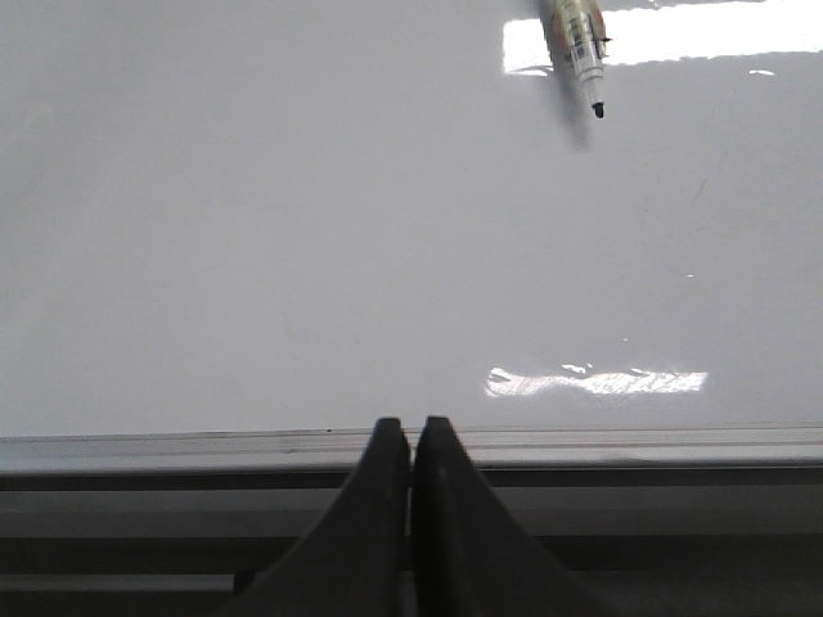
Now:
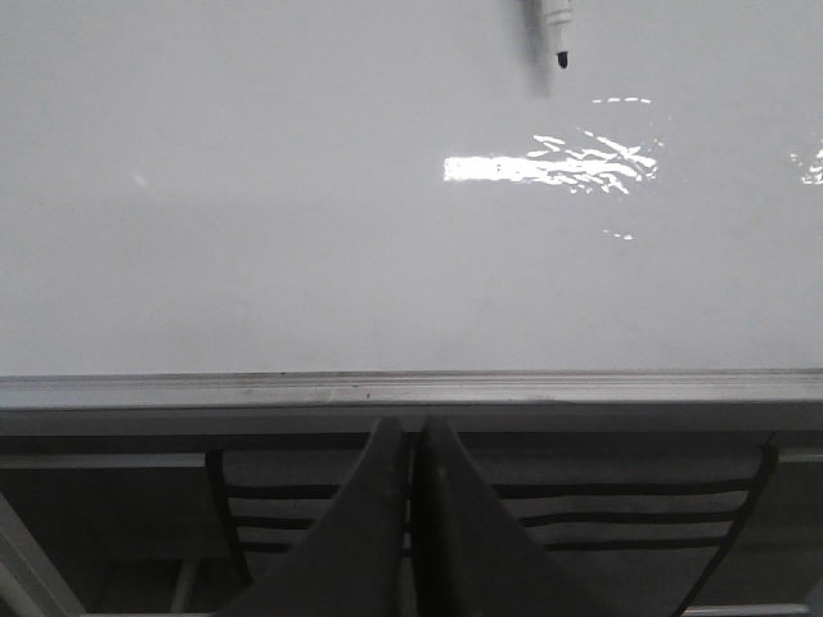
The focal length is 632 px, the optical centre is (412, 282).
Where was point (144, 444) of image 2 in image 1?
[169, 548]
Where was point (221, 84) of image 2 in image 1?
[285, 152]
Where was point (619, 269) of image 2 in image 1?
[685, 311]
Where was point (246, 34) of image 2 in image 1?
[310, 111]
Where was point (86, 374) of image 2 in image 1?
[122, 434]
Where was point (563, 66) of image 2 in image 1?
[600, 116]
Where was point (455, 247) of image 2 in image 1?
[509, 292]
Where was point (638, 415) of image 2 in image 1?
[736, 485]
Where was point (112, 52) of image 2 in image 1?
[192, 129]
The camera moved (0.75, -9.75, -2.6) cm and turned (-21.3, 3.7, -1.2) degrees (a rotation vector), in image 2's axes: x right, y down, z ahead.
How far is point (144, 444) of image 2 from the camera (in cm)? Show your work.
In image 1: (169, 548)
Lens distortion: small
With the camera's turn undone = (169, 548) rotated by (21.3, -3.7, 1.2) degrees = (139, 297)
Shift in y = 297 − 444 = -147 px
Pixels from centre = 297 − 282 = 15 px
Depth = (focal length × move down − pixels from centre × move ahead) / shift = (632 × (-9.75) − 15 × (-2.6)) / (-147) = (-6162 − (-39)) / (-147) = -6123 / (-147) = 41.7 cm
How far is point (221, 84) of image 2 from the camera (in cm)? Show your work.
In image 1: (285, 152)
Lens distortion: small
With the camera's turn undone = (285, 152) rotated by (21.3, -3.7, 1.2) degrees = (222, -136)
Shift in y = -136 − 84 = -220 px
Pixels from centre = -136 − 282 = -418 px
Depth = (focal length × move down − pixels from centre × move ahead) / shift = (632 × (-9.75) − (-418) × (-2.6)) / (-220) = (-6162 − 1086.8) / (-220) = -7248.8 / (-220) = 32.9 cm
